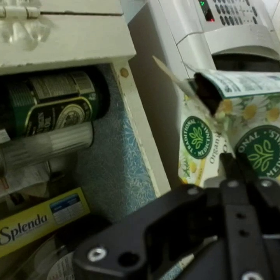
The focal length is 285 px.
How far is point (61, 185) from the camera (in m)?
0.487
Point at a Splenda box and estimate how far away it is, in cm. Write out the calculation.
Pixel: (35, 224)
Endpoints: (24, 210), (37, 238)
Size in the image = sqrt((37 - 24)^2 + (238 - 210)^2) = 31 px
True size: about 4.8 cm
Distance = focal length * true size / size in the image = 285 * 4.8 / 31 = 44.1 cm
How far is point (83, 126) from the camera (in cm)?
39.4
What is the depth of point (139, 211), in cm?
10.7
